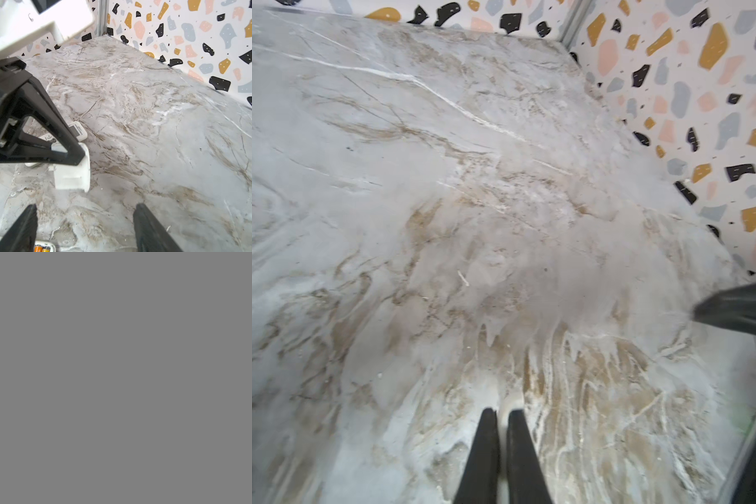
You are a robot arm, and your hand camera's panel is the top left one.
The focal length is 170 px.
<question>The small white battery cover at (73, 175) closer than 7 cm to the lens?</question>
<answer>no</answer>
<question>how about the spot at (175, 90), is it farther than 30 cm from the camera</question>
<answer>yes</answer>
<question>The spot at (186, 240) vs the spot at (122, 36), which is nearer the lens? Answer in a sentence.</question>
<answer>It's the spot at (186, 240).</answer>
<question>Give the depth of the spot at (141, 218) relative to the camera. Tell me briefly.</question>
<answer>Around 8.9 cm.</answer>
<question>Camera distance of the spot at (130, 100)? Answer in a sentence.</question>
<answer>I'd say 47.6 cm.</answer>
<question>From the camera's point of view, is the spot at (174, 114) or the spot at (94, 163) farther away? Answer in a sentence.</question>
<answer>I think the spot at (174, 114).</answer>
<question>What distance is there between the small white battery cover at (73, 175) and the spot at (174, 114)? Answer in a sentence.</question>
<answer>My estimate is 35.7 cm.</answer>
